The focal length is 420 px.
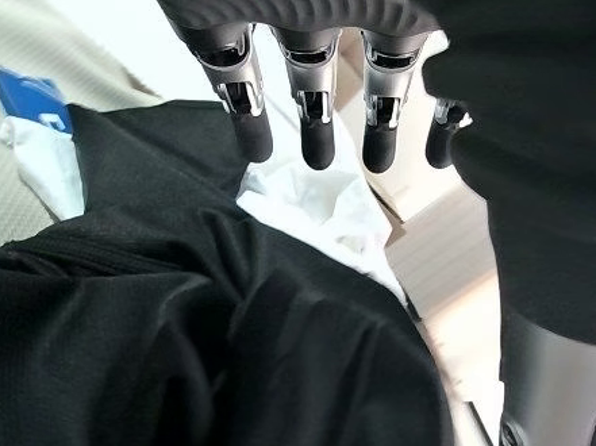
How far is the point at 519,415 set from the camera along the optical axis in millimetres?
72

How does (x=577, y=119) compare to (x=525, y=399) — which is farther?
(x=525, y=399)

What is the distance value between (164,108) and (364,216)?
18.7cm

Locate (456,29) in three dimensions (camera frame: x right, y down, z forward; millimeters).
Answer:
(22, -27, 59)

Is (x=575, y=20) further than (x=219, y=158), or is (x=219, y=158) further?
(x=219, y=158)

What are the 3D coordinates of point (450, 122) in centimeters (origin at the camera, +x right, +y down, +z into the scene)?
(5.4, -3.5, 14.8)

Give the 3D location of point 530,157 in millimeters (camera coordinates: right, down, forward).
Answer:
(31, -9, 55)

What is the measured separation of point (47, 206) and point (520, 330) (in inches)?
9.81

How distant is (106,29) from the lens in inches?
17.84

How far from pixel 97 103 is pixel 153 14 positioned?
1.071ft

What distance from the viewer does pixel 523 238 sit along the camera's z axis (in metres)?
0.059

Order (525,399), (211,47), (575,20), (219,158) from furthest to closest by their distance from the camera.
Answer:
(219,158)
(211,47)
(525,399)
(575,20)

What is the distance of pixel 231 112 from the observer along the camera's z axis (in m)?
0.157

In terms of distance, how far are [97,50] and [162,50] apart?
15.2 centimetres

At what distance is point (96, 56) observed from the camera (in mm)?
394

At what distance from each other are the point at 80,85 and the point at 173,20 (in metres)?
0.278

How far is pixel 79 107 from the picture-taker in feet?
1.012

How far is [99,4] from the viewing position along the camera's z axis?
0.486 metres

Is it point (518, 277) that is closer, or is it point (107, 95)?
point (518, 277)

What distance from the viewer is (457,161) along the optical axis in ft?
0.215

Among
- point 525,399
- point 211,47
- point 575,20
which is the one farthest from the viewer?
point 211,47

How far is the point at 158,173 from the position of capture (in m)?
0.272

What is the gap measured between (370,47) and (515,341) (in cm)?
9.5
